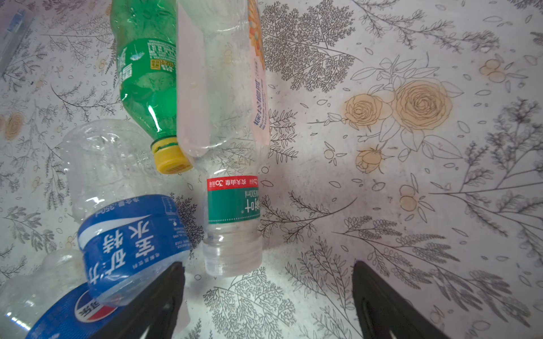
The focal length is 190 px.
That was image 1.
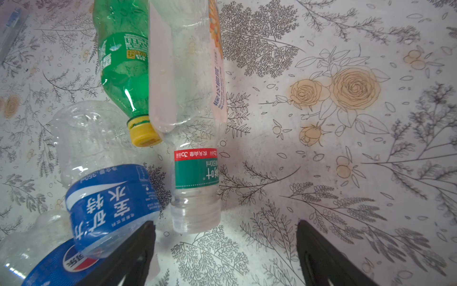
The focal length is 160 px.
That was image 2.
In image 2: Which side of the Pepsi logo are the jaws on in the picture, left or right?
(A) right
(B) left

A

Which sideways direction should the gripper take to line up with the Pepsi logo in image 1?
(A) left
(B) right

A

